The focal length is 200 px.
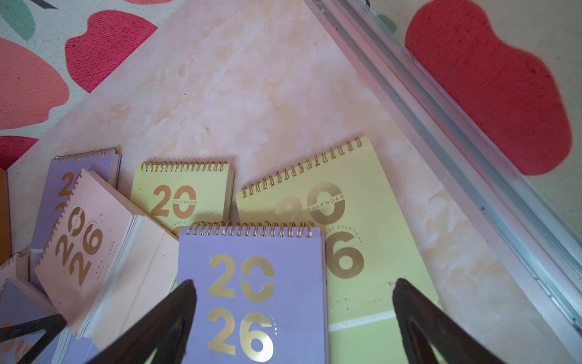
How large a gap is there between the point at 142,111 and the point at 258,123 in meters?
0.208

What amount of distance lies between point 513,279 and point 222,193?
266 mm

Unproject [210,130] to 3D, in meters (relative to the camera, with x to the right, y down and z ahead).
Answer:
(-0.108, -0.056, 0.270)

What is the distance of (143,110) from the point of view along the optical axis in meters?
0.318

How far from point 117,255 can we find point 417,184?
344 millimetres

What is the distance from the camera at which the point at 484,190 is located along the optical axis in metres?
0.174

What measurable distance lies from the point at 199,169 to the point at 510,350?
0.316 meters

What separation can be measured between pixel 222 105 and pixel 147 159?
0.453ft

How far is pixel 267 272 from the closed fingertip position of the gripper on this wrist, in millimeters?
104

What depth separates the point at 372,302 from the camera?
0.175m

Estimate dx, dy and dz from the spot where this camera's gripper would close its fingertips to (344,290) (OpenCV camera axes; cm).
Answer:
(4.6, 4.5, 8.7)

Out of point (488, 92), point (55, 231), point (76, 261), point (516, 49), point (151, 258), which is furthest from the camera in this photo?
point (55, 231)

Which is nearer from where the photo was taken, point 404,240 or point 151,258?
point 404,240

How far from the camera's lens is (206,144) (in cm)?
26.9

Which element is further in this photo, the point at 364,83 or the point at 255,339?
the point at 364,83

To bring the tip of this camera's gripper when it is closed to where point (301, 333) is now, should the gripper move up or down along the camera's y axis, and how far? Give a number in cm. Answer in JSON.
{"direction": "down", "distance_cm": 7.5}

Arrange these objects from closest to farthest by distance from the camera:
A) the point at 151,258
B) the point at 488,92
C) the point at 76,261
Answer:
the point at 488,92, the point at 151,258, the point at 76,261

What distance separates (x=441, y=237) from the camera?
0.560 ft

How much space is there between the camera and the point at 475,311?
0.155 meters

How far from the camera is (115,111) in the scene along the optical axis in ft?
1.112

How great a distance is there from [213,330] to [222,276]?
0.159 feet

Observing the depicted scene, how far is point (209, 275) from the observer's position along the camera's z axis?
20.7 cm

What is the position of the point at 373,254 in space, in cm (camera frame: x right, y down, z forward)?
(7.1, 6.4, 17.8)

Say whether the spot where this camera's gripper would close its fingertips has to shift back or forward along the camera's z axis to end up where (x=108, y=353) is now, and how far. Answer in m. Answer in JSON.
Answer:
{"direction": "back", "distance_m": 0.035}

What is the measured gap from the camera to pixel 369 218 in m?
0.183

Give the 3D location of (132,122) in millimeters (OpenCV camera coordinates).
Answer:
(-253, -78, 321)

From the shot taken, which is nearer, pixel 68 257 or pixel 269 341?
pixel 269 341
